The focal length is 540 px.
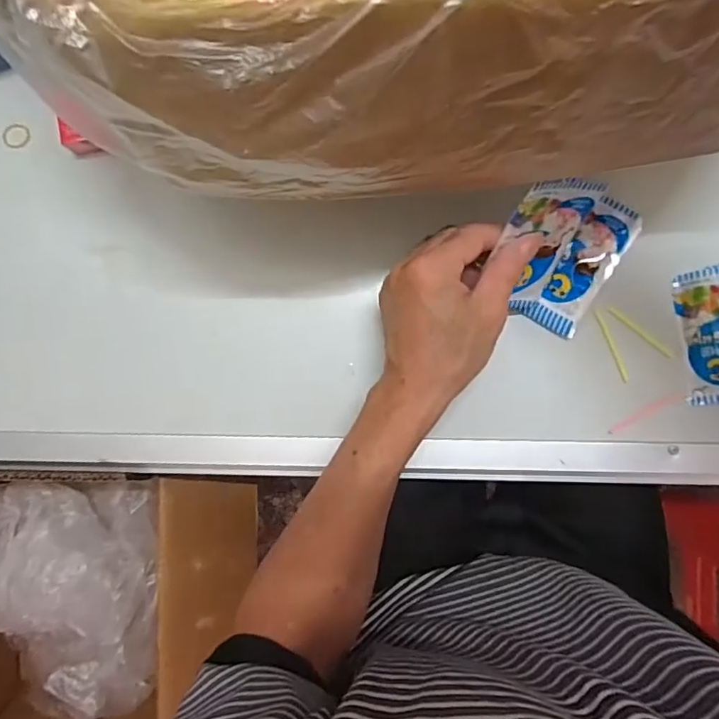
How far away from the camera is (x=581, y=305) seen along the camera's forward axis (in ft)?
1.41

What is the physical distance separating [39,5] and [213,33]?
0.07 meters

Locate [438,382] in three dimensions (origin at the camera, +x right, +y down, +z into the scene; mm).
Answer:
(50, 15, 344)

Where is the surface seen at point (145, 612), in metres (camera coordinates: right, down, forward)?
(-0.272, 0.320, 0.669)

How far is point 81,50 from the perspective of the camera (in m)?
0.21

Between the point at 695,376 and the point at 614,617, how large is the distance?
0.687 ft

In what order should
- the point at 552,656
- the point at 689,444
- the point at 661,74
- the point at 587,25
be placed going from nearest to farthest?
the point at 587,25, the point at 661,74, the point at 552,656, the point at 689,444

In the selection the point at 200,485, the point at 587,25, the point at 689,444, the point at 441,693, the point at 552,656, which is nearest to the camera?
the point at 587,25

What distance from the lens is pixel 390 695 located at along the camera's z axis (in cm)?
28.8

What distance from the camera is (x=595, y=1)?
21.0 centimetres

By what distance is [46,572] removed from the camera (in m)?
0.56

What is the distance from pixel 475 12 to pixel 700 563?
1071 millimetres

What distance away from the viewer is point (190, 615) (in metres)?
0.60

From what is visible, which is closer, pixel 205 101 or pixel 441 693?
pixel 205 101

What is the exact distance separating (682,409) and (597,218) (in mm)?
166

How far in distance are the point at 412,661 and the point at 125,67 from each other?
0.34m

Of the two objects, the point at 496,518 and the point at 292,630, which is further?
the point at 496,518

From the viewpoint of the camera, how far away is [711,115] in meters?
0.28

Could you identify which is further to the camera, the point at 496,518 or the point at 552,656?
the point at 496,518

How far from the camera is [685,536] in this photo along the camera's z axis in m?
1.00

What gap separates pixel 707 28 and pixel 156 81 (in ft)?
0.73

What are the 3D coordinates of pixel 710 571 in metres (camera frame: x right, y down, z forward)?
(0.620, 0.376, 0.954)

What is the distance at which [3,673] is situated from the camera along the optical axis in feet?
2.32
